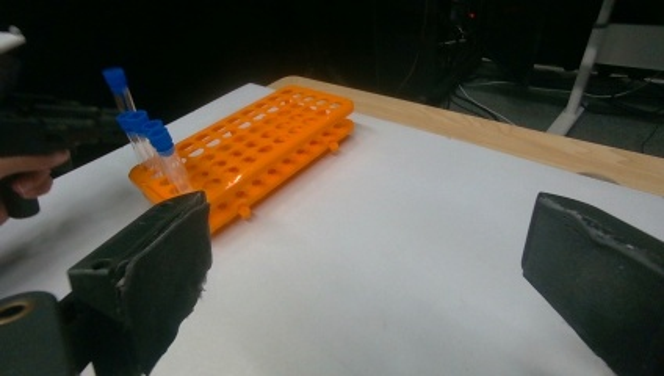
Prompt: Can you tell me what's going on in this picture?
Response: Two dark gripper jaws reach over a white-topped table where an orange rack holds a few clear tubes with blue caps, with part of a hand visible at the left edge.

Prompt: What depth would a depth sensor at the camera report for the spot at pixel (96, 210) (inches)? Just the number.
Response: 15.6

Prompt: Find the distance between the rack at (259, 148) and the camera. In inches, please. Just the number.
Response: 14.2

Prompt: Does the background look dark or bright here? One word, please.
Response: Dark

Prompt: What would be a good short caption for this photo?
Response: Gripper facing an orange tube rack

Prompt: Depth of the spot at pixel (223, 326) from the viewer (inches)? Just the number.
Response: 10.1

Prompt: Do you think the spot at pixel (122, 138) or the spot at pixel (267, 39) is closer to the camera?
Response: spot at pixel (122, 138)

